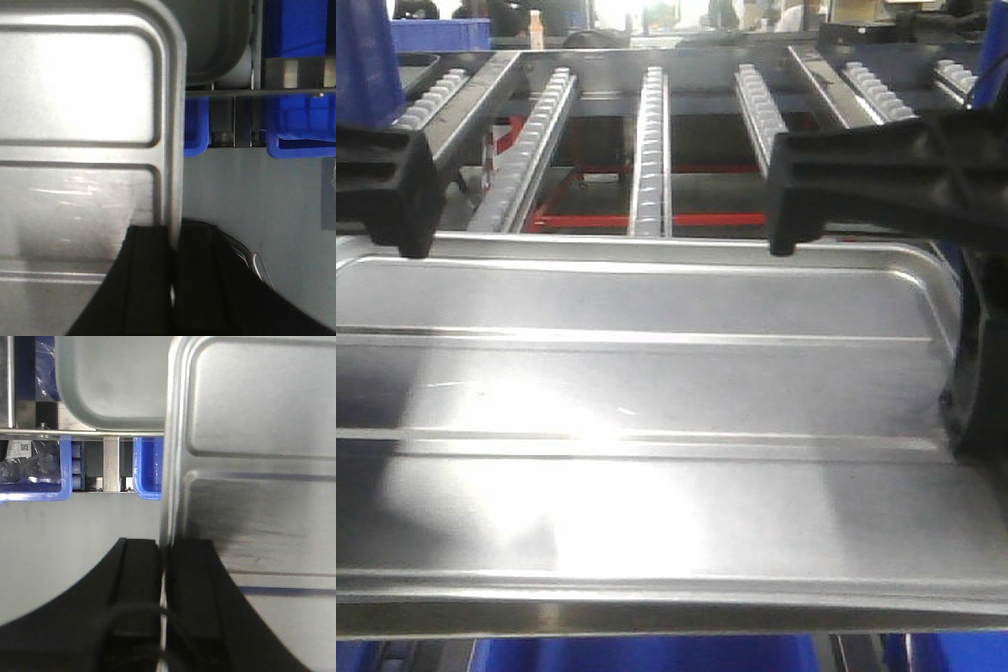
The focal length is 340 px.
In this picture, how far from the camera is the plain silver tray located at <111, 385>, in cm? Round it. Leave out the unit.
22
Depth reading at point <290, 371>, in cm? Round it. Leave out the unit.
12
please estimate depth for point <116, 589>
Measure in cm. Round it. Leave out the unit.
8
